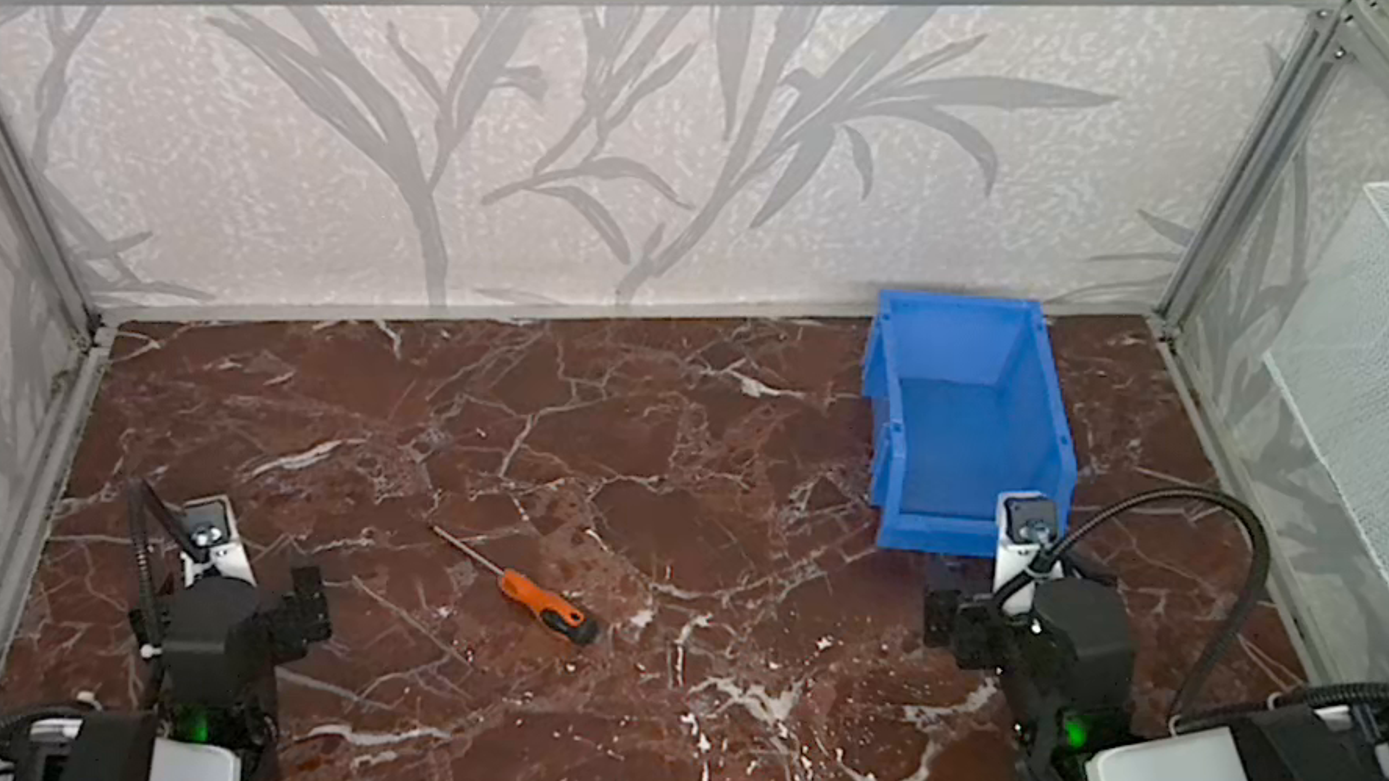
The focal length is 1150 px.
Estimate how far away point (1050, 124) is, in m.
1.11
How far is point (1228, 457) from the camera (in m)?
1.18
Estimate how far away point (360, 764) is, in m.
0.92
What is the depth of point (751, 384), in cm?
117.6
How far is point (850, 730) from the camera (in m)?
0.94
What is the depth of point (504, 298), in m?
1.26
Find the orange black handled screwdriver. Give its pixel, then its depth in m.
(551, 609), 0.981 m
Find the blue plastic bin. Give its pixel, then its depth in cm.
(964, 410), 114.8 cm
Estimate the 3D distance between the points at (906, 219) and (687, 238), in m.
0.23
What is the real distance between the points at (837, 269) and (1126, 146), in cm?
30.3
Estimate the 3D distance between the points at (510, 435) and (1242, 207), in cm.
75.6
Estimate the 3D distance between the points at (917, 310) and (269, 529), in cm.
64.8
